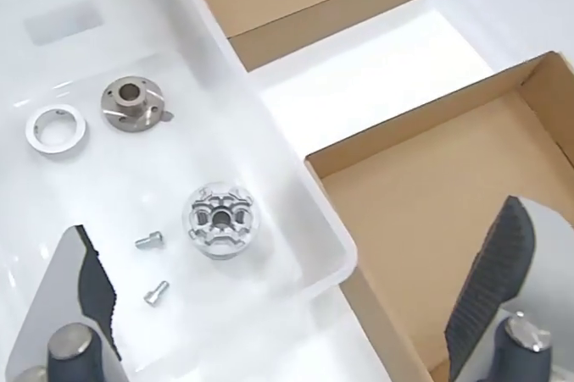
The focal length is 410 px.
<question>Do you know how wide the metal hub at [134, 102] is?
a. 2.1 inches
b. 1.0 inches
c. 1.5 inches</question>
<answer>a.</answer>
